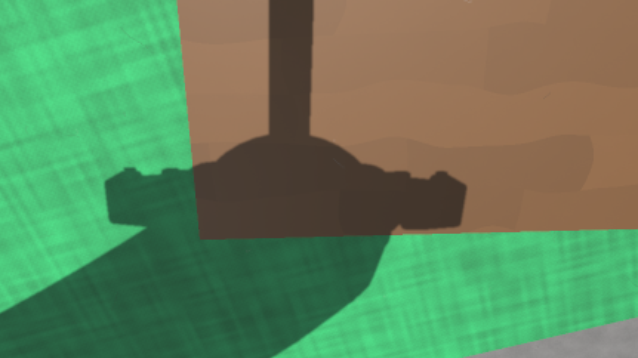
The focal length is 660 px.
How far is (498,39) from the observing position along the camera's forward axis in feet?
0.77

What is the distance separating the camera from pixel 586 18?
0.764 feet

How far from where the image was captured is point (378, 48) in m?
0.23

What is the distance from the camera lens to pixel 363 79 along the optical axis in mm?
239

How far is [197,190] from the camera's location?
25.7cm

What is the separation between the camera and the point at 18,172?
24.9 cm

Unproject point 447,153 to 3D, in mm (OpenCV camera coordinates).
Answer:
(49, -10, 256)

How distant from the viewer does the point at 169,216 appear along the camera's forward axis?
0.26 metres

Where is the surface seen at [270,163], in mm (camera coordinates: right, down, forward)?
(-19, -6, 253)

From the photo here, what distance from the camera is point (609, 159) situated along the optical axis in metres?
0.26

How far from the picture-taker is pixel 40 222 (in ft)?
0.85

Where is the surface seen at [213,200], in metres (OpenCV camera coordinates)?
(-0.042, 0.008, 0.260)
